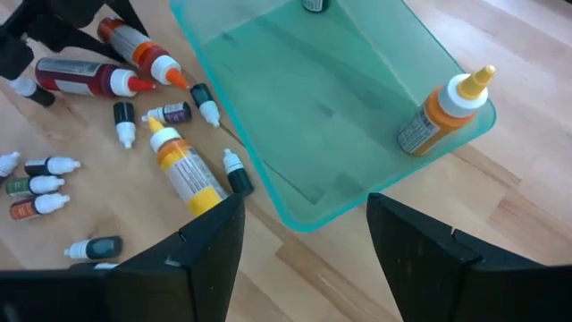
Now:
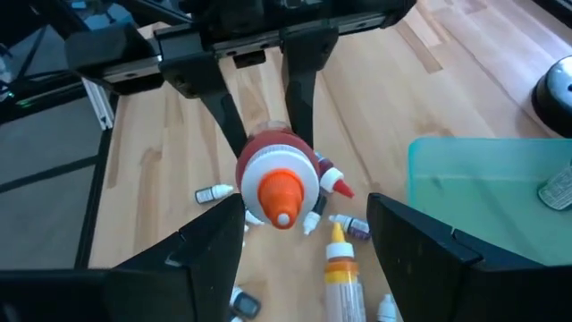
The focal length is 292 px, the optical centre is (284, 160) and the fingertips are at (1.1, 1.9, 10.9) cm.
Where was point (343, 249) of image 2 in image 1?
[166, 134]
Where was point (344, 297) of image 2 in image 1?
[184, 172]
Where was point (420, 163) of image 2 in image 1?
[200, 23]
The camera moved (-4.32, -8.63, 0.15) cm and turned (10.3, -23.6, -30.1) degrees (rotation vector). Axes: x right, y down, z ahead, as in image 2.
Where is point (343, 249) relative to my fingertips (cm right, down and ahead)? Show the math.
Same point in image 1: (166, 134)
Lens distortion: small
With the camera's turn undone = (166, 134) rotated by (-10.3, 23.6, 30.1) degrees = (301, 163)
Parallax in y = 163 − 249 = -86 px
Pixels from centre = 163 − 160 = 3 px
Depth = (focal length × move down − pixels from centre × move ahead) ÷ parallax = (292 × (-8.63) − 3 × 0.15) ÷ (-86) = (-2519.96 − 0.45) ÷ (-86) = -2520.41 ÷ (-86) = 29.3 cm
Right of the camera = (x − centre x) × depth ÷ focal length = (343 − 284) × 29.3 ÷ 292 = 5.9 cm
Down from the camera = (y − centre y) × depth ÷ focal length = (249 − 160) × 29.3 ÷ 292 = 8.9 cm
From the fingertips = (right, down, depth) − fingertips = (5.9, 8.9, 29.3) − (1.1, 1.9, 10.9) = (4.8, 7.0, 18.4) cm
Between the fingers? no
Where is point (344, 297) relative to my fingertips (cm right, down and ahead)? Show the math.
Same point in image 1: (184, 172)
Lens distortion: small
With the camera's turn undone = (184, 172) rotated by (-10.3, 23.6, 30.1) degrees = (296, 202)
Parallax in y = 202 − 297 = -95 px
Pixels from centre = 202 − 160 = 42 px
Depth = (focal length × move down − pixels from centre × move ahead) ÷ parallax = (292 × (-8.63) − 42 × 0.15) ÷ (-95) = (-2519.96 − 6.3) ÷ (-95) = -2526.26 ÷ (-95) = 26.6 cm
Right of the camera = (x − centre x) × depth ÷ focal length = (344 − 284) × 26.6 ÷ 292 = 5.5 cm
Down from the camera = (y − centre y) × depth ÷ focal length = (297 − 160) × 26.6 ÷ 292 = 12.5 cm
From the fingertips = (right, down, depth) − fingertips = (5.5, 12.5, 26.6) − (1.1, 1.9, 10.9) = (4.4, 10.6, 15.7) cm
Between the fingers? no
